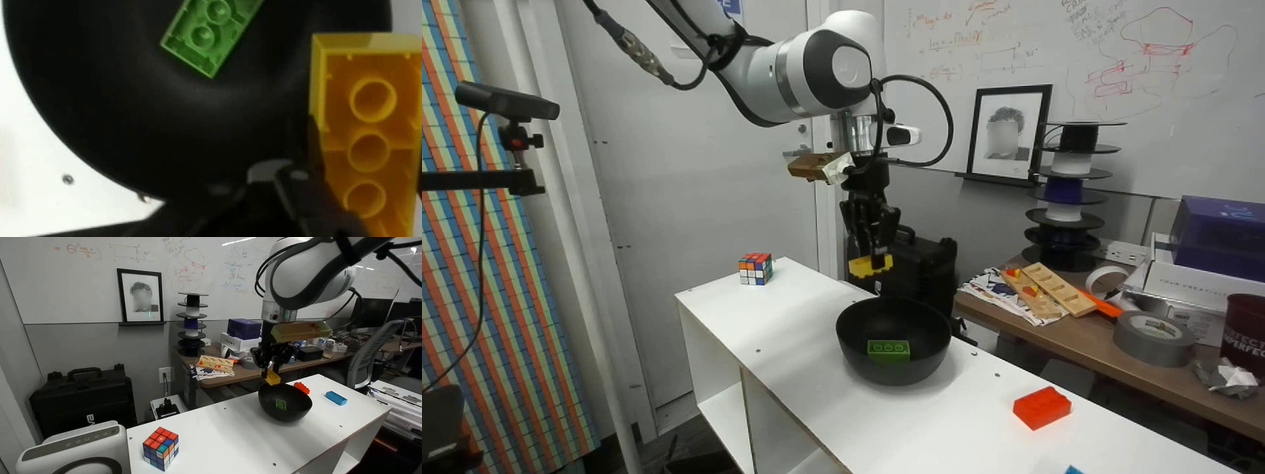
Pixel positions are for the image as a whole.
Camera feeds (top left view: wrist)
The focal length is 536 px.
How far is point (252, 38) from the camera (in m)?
0.292
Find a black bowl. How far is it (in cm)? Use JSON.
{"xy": [105, 47], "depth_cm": 28.9}
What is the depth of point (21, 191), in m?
0.359
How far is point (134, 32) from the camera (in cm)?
29.7
